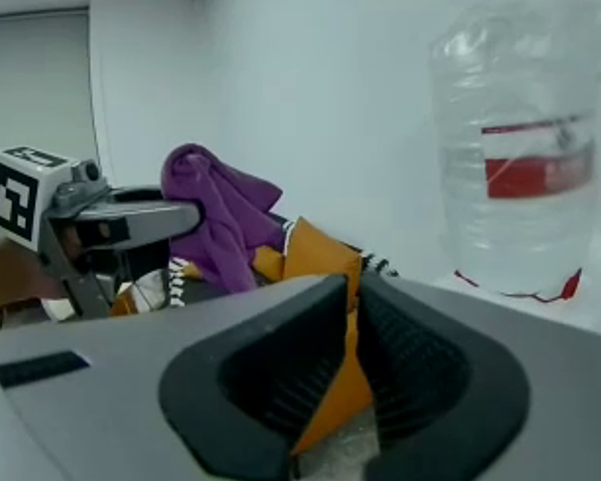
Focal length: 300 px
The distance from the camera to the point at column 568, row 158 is 28cm.
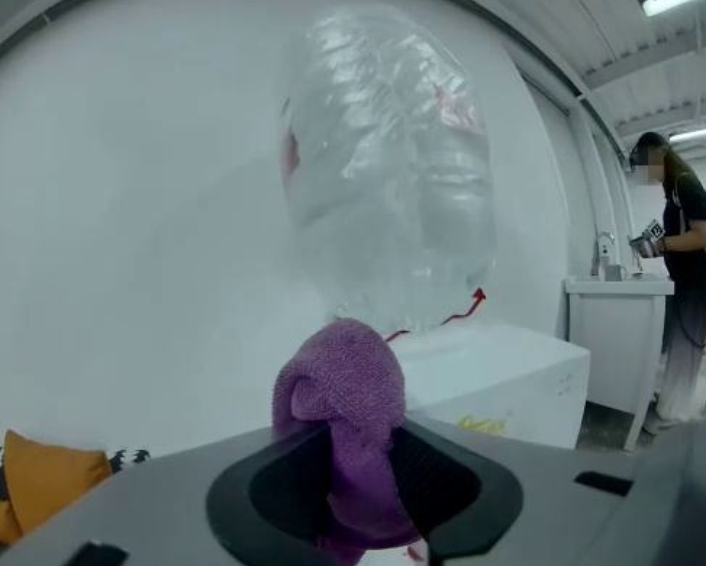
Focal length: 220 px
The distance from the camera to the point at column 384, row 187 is 17cm.
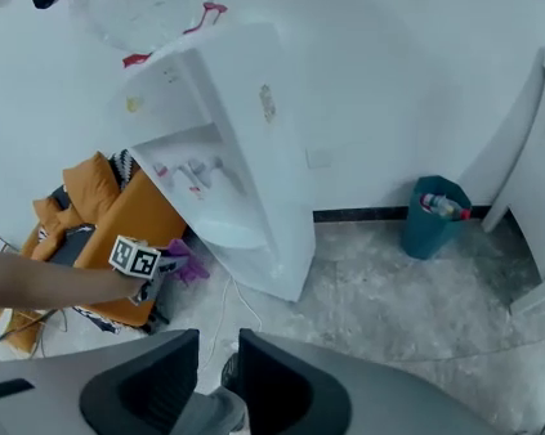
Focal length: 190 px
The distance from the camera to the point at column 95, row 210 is 70cm.
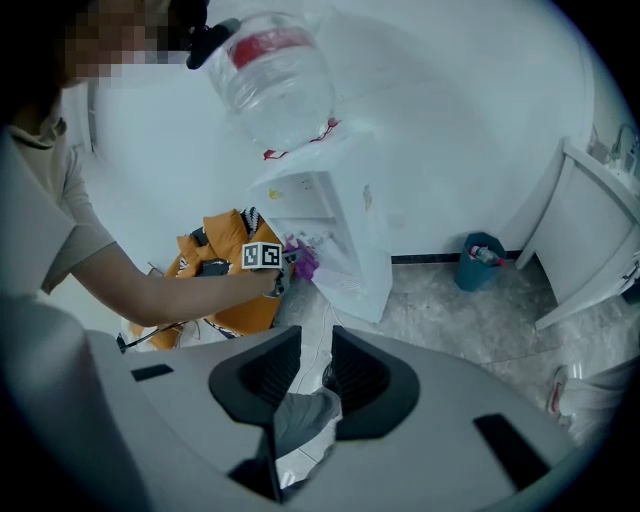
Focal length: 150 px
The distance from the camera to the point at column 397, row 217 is 71cm.
